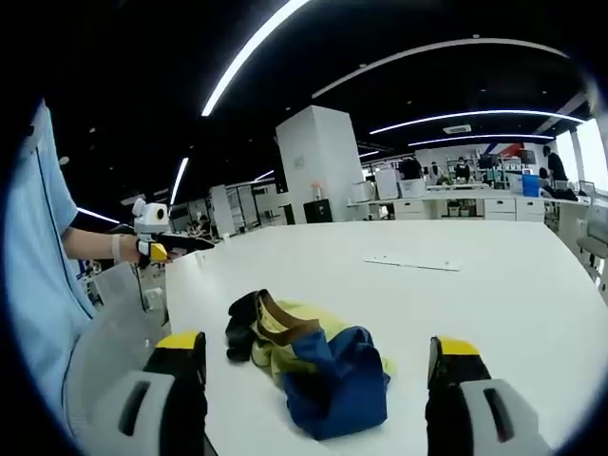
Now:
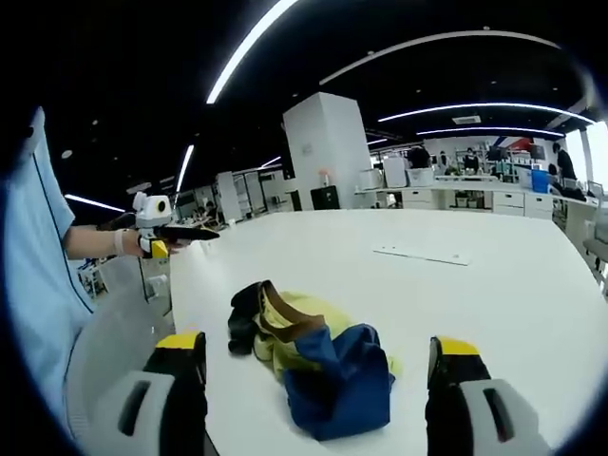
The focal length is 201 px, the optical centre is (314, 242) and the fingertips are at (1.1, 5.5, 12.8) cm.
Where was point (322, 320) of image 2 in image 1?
[317, 323]
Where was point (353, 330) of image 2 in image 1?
[347, 332]
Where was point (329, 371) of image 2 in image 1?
[324, 371]
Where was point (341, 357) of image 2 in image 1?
[336, 356]
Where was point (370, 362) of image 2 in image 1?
[364, 361]
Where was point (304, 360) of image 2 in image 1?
[301, 363]
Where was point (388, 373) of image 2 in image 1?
[382, 373]
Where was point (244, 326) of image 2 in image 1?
[242, 334]
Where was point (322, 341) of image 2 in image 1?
[318, 343]
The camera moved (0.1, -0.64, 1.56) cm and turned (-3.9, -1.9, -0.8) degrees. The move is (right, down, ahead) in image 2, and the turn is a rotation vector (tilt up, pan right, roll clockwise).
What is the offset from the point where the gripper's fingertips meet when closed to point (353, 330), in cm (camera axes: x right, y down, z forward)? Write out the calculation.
In image 1: (347, 332)
Lens distortion: small
Without the rotation = (347, 332) rotated by (3.9, 1.9, 0.8) degrees = (352, 317)
Shift in y = 317 − 330 = -13 px
Pixels from centre = 317 − 242 = 75 px
Depth = (focal length × move down − pixels from centre × move ahead) ÷ shift = (201 × (-0.64) − 75 × 1.56) ÷ (-13) = (-128.64 − 117) ÷ (-13) = -245.64 ÷ (-13) = 18.9 cm
Right of the camera ≈ 4.0 cm
Down from the camera ≈ 9.0 cm
Offset = (right, down, depth) − fingertips = (4.0, 9.0, 18.9) − (1.1, 5.5, 12.8) = (2.9, 3.5, 6.1) cm
Between the fingers? no
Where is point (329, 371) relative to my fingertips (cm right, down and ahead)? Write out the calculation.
In image 1: (324, 371)
Lens distortion: noticeable, but triangulation still works here
Without the rotation = (324, 371) rotated by (3.9, 1.9, 0.8) degrees = (329, 353)
Shift in y = 353 − 371 = -18 px
Pixels from centre = 353 − 242 = 111 px
Depth = (focal length × move down − pixels from centre × move ahead) ÷ shift = (201 × (-0.64) − 111 × 1.56) ÷ (-18) = (-128.64 − 173.16) ÷ (-18) = -301.8 ÷ (-18) = 16.8 cm
Right of the camera ≈ 1.4 cm
Down from the camera ≈ 12.8 cm
Offset = (right, down, depth) − fingertips = (1.4, 12.8, 16.8) − (1.1, 5.5, 12.8) = (0.3, 7.3, 4.0) cm
Between the fingers? no
